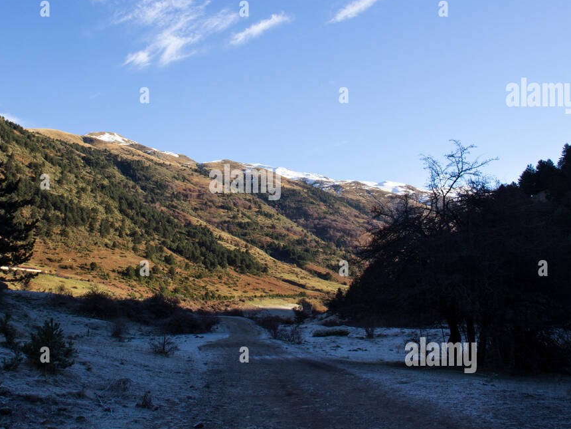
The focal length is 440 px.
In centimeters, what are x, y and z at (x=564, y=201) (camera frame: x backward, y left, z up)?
(-4551, -2719, 123)

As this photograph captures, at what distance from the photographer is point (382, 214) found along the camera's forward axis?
16.6m

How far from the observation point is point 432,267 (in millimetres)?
14287

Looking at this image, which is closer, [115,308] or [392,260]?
[392,260]

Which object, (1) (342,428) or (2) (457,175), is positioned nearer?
(1) (342,428)

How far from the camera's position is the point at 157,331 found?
3294cm

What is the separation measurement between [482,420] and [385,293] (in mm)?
7674

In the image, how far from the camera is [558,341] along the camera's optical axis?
14.9 metres

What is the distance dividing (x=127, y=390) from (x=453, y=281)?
950 cm

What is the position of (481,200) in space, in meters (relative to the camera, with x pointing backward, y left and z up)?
(-15.59, -6.65, 0.48)

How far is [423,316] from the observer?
15605mm

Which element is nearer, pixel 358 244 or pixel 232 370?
pixel 232 370

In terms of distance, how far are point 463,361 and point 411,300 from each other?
3142 mm

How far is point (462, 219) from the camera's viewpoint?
50.7 feet

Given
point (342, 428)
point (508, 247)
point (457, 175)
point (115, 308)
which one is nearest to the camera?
point (342, 428)

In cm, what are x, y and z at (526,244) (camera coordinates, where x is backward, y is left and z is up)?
(-1379, -717, -90)

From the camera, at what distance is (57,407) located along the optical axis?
7.23m

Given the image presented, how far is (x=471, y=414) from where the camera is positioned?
25.0 ft

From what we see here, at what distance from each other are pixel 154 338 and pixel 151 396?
1674cm

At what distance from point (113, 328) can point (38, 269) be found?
34.6 metres

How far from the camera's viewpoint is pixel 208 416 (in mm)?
7708

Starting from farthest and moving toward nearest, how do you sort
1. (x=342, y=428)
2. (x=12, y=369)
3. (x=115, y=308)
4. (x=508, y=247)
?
(x=115, y=308), (x=508, y=247), (x=12, y=369), (x=342, y=428)

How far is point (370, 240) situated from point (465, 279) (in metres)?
4.55
